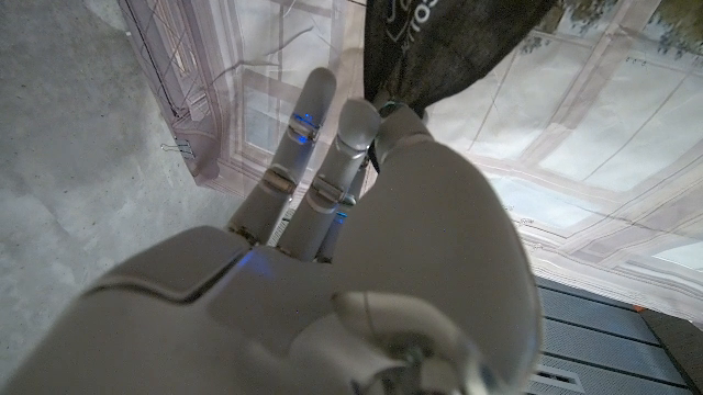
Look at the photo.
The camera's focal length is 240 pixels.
In the actual world, pixel (189, 165) is how far from pixel (564, 353) in millimetres?
Answer:
1912
What is the range offset of pixel (189, 165) behind pixel (67, 106) in millimetres?
Answer:
194
How far off is pixel (258, 74) from whoever took this picture in millimetres?
Answer:
458
Can you estimate how far pixel (235, 114) is from pixel (67, 106) in millimetres?
Answer:
300
what is distance of pixel (235, 114) to the camera
Use millimetres.
Answer:
518
which of pixel (564, 353) and pixel (611, 313) does the camera see from farther away
Answer:
pixel (611, 313)
How far is pixel (601, 252) from where the picture was taken in millimetres?
Answer:
530
